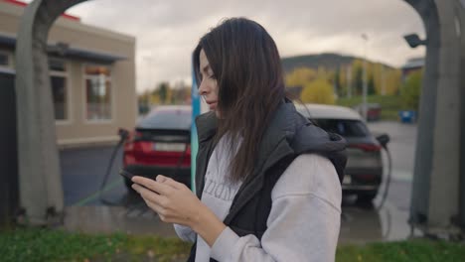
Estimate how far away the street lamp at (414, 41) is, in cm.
428.9
